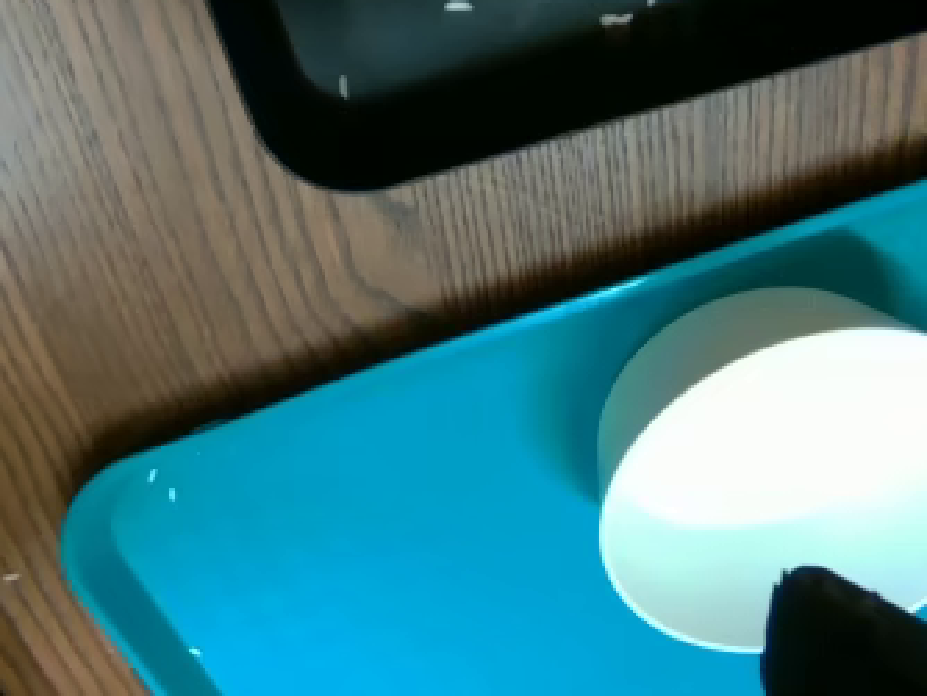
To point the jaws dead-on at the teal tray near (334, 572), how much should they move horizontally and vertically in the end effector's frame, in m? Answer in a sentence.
The in-plane displacement from the gripper axis to the teal tray near (334, 572) amounts to 0.002 m left and 0.168 m down.
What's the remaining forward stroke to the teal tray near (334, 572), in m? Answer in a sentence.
The axial distance from the jaws to the teal tray near (334, 572) is 0.179 m.
